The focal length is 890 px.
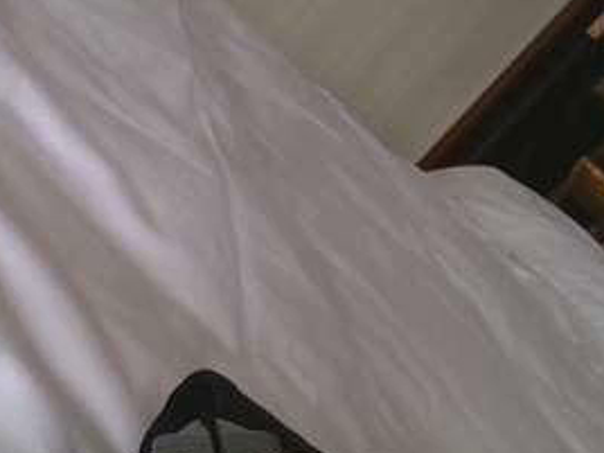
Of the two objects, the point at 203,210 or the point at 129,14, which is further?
the point at 129,14

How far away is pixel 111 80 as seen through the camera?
24.52 inches

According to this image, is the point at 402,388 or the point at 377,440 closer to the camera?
the point at 377,440

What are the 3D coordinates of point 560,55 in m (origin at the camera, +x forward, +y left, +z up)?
(3.806, -1.026, 0.690)

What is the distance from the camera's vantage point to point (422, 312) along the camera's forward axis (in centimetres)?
74.3

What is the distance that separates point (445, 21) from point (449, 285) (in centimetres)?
300.9

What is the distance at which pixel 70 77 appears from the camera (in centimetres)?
55.7

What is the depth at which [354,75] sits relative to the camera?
12.419ft

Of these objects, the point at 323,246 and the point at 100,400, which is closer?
the point at 100,400

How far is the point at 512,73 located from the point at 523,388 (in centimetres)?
318.2

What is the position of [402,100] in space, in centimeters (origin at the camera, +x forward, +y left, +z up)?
(388.7, -41.2, 53.1)

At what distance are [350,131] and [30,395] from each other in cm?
101.1

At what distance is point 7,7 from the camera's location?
23.53 inches

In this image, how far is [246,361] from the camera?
1.391 ft

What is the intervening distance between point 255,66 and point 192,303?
0.727 meters

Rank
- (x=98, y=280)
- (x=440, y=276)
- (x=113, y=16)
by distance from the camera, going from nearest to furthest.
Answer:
(x=98, y=280), (x=113, y=16), (x=440, y=276)

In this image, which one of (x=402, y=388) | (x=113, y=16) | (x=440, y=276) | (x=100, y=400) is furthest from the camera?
(x=440, y=276)

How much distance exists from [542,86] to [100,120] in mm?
3528

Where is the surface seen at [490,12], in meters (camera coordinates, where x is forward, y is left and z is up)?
(3.798, -0.752, 0.870)

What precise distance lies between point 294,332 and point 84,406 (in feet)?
0.672

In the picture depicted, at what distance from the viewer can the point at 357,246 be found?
758 mm

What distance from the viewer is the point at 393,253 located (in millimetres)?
851

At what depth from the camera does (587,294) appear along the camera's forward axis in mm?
1508
